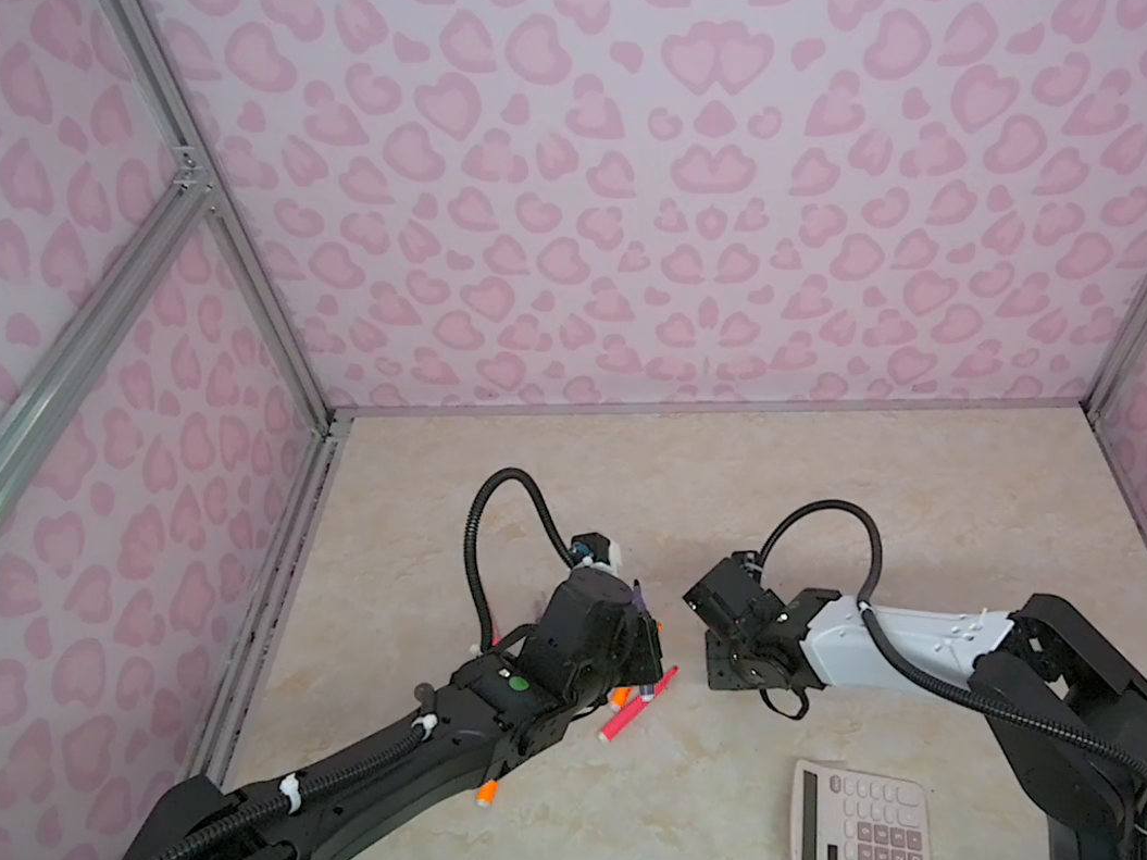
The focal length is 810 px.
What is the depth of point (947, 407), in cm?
125.6
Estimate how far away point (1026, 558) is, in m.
1.066
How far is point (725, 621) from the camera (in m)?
0.768
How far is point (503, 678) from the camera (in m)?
0.621
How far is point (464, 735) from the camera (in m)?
0.556
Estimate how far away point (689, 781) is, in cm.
88.0
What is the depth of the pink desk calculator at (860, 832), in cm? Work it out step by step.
True size ≈ 14.7 cm
Opposite edges: (789, 820), (930, 845)
Apparent size = √((930 - 789)² + (845 - 820)²) = 143 px
Depth = focal length × true size / apparent size = 810 × 14.7 / 143 = 83.3 cm
